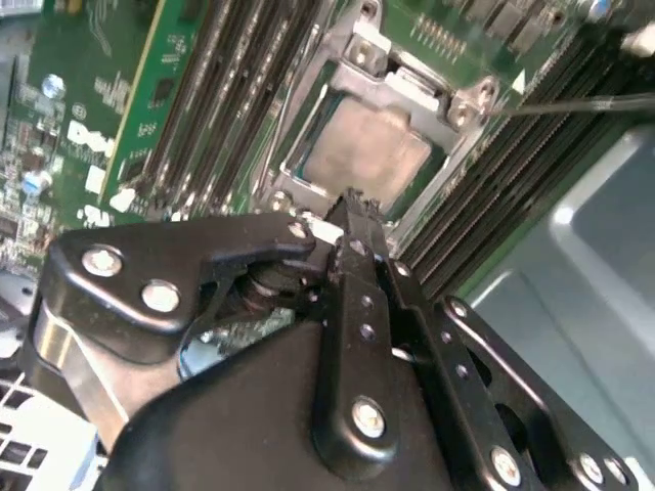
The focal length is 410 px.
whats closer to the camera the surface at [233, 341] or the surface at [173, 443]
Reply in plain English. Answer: It's the surface at [173, 443].
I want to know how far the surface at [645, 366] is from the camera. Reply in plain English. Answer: It's 12.9 cm away.
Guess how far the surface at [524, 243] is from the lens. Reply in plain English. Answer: It's roughly 19.6 cm from the lens.
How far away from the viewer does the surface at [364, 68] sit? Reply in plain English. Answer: Maybe 14.9 cm.
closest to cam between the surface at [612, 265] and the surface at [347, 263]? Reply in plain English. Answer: The closer one is the surface at [347, 263].
